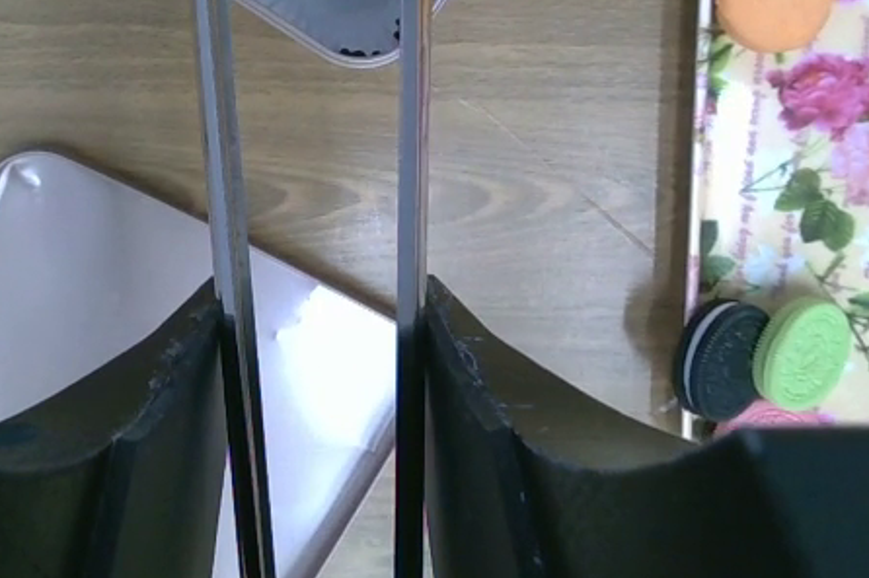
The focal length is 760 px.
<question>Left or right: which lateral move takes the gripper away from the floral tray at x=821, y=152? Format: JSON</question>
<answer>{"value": "left"}</answer>
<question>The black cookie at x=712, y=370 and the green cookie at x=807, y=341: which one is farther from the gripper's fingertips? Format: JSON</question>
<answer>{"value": "green cookie"}</answer>
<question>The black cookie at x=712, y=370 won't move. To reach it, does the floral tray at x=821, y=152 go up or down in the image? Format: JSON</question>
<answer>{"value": "down"}</answer>
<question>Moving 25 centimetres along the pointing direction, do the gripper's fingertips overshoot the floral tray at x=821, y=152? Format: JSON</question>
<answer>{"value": true}</answer>
